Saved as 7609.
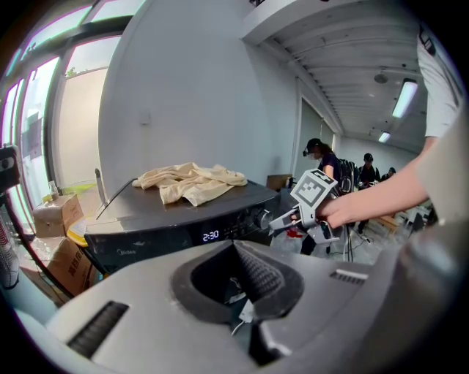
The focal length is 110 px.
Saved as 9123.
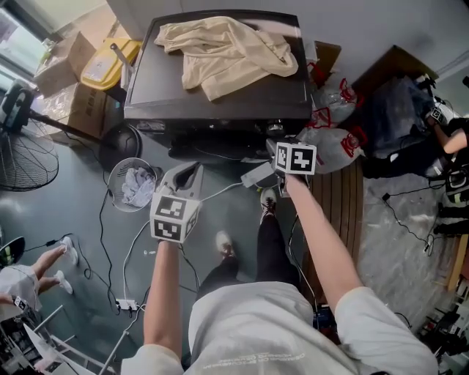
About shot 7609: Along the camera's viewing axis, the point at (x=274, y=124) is 123.8 centimeters out.
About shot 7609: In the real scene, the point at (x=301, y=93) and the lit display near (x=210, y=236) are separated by 236.8 centimeters, point to point.
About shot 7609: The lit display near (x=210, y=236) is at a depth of 25.1 centimeters.
